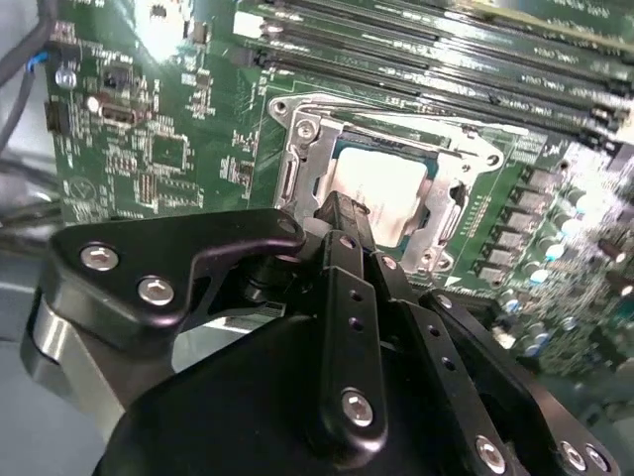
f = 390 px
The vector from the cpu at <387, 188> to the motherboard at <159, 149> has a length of 0.10 meters.
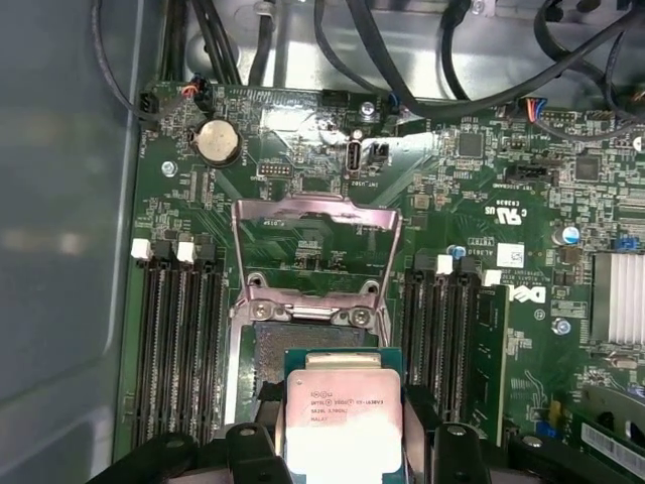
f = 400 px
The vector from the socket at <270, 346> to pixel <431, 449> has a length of 0.10 meters.
